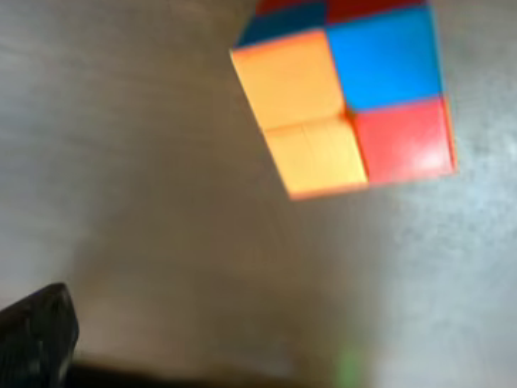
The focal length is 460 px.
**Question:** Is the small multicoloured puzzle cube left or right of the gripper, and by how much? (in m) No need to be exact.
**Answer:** 0.01 m right

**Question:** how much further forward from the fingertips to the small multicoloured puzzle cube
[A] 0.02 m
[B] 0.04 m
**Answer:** B

